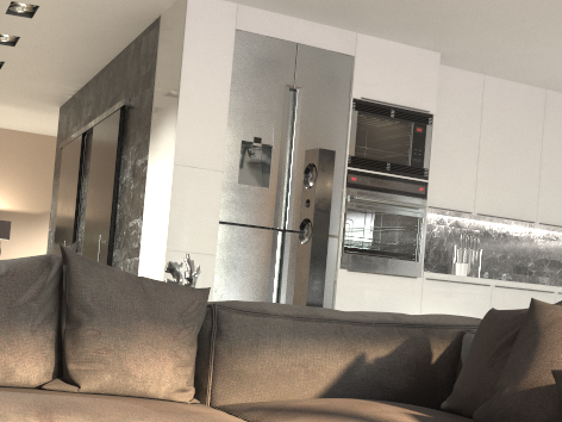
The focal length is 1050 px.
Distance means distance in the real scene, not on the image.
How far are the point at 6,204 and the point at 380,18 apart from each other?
23.4 ft

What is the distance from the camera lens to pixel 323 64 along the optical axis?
6759 mm

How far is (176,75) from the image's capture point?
634cm

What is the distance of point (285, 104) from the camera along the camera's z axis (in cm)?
661

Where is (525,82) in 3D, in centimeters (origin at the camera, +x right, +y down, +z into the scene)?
(183, -95, 791)

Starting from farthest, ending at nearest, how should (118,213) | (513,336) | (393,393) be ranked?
1. (118,213)
2. (393,393)
3. (513,336)

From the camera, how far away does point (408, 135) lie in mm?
7098

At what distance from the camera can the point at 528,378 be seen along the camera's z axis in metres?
2.46

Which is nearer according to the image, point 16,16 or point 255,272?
point 255,272

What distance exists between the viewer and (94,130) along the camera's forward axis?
8485 millimetres

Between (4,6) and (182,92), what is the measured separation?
5.18ft

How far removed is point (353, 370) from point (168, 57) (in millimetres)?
3847

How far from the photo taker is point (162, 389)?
273 cm

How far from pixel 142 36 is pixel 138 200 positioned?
122 centimetres

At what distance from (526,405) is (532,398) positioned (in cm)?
2

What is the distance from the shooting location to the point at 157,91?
6.76 m

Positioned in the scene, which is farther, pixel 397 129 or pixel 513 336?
pixel 397 129

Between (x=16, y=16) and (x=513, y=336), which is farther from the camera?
(x=16, y=16)

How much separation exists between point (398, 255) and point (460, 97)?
4.52 feet

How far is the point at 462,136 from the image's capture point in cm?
764

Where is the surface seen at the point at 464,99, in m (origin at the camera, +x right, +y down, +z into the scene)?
(1.33, -0.80, 7.66)

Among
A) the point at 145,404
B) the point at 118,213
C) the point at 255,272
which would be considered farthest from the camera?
the point at 118,213

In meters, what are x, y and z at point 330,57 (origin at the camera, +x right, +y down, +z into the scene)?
(0.32, -0.98, 6.79)
